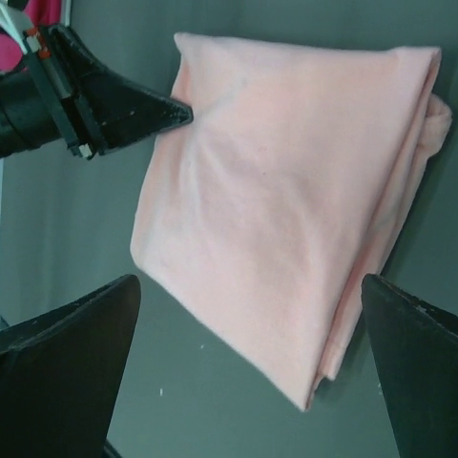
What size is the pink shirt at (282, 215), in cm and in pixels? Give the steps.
Real size ≈ 22.1 cm
Edge pixels: (250, 362), (319, 49)
Size in pixels = √((319 - 250)² + (362 - 49)²) = 321 px
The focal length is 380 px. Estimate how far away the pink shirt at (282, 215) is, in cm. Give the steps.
Depth = focal length · real size / size in pixels = 380 · 22.1 / 321 = 26.2 cm
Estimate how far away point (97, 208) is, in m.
0.468
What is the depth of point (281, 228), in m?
0.254
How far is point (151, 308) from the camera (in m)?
0.398
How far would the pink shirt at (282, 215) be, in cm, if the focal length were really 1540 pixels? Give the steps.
Depth = focal length · real size / size in pixels = 1540 · 22.1 / 321 = 106.0 cm
